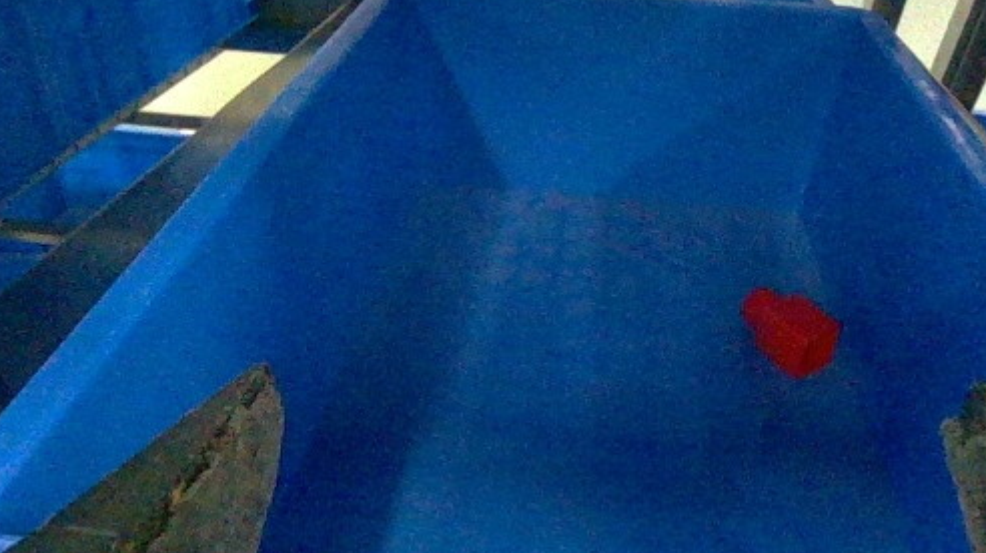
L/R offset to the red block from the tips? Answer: 136 millimetres to the right, roughly.
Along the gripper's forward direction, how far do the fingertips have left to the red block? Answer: Approx. 309 millimetres.
